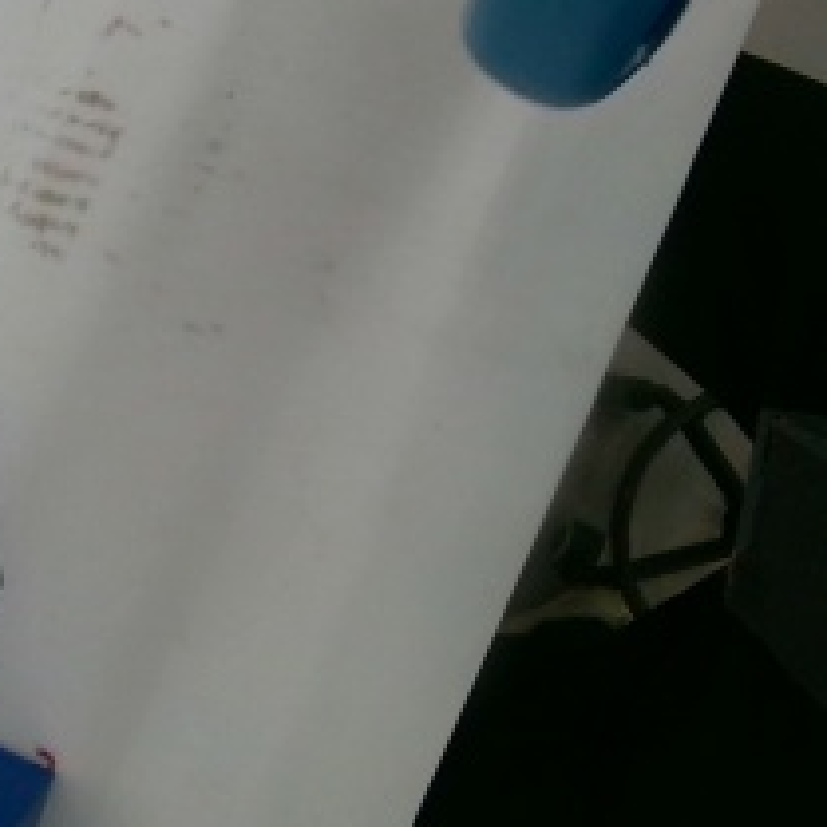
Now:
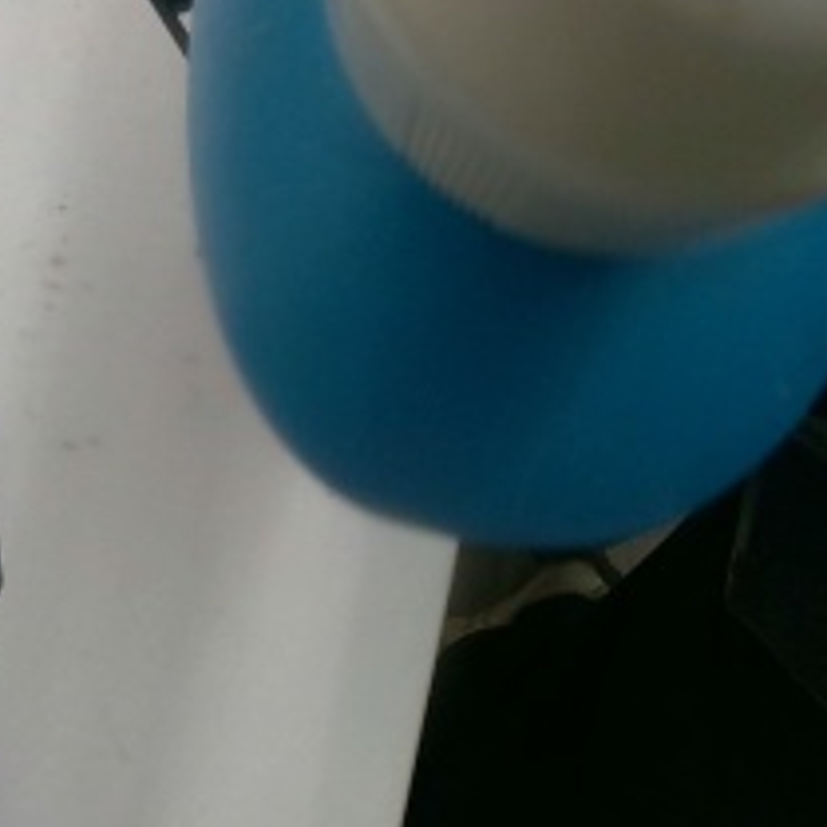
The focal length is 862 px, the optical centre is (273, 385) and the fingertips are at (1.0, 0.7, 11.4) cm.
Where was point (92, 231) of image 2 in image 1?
[255, 123]
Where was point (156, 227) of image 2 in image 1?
[318, 131]
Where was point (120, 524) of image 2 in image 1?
[224, 413]
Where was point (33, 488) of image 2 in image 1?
[143, 362]
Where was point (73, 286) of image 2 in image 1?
[225, 173]
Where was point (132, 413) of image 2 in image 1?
[258, 307]
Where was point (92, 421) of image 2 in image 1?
[218, 308]
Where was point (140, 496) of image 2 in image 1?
[249, 390]
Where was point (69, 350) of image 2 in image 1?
[208, 234]
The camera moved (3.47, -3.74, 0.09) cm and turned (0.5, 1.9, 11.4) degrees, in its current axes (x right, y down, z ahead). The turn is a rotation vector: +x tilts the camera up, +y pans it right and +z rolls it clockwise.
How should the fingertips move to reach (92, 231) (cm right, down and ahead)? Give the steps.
Same point in image 1: (255, 123)
Lens distortion: small
Without the rotation = (255, 123) rotated by (-0.5, -1.9, -11.4) degrees = (176, 142)
Parallax in y = 142 - 231 = -89 px
Pixels from centre = 142 - 385 = -243 px
Depth = (focal length · move down - pixels from centre · move ahead) / parallax = (862 · (-3.74) - (-243) · 0.09) / (-89) = (-3223.88 - (-21.87)) / (-89) = -3202.01 / (-89) = 36.0 cm
Right of the camera = (x - centre x) · depth / focal length = (92 - 273) · 36.0 / 862 = -7.6 cm
Down from the camera = (y - centre y) · depth / focal length = (231 - 385) · 36.0 / 862 = -6.4 cm
From the fingertips = (right, down, depth) - fingertips = (-7.6, -6.4, 36.0) - (1.0, 0.7, 11.4) = (-8.6, -7.1, 24.6) cm
Would closing now pinch that exact spot? no
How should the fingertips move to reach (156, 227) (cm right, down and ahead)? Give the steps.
Same point in image 1: (318, 131)
Lens distortion: small
Without the rotation = (318, 131) rotated by (-0.5, -1.9, -11.4) degrees = (239, 138)
Parallax in y = 138 - 227 = -89 px
Pixels from centre = 138 - 385 = -247 px
Depth = (focal length · move down - pixels from centre · move ahead) / parallax = (862 · (-3.74) - (-247) · 0.09) / (-89) = (-3223.88 - (-22.23)) / (-89) = -3201.65 / (-89) = 36.0 cm
Right of the camera = (x - centre x) · depth / focal length = (156 - 273) · 36.0 / 862 = -4.9 cm
Down from the camera = (y - centre y) · depth / focal length = (227 - 385) · 36.0 / 862 = -6.6 cm
From the fingertips = (right, down, depth) - fingertips = (-4.9, -6.6, 36.0) - (1.0, 0.7, 11.4) = (-5.9, -7.3, 24.6) cm
Would closing now pinch that exact spot? no
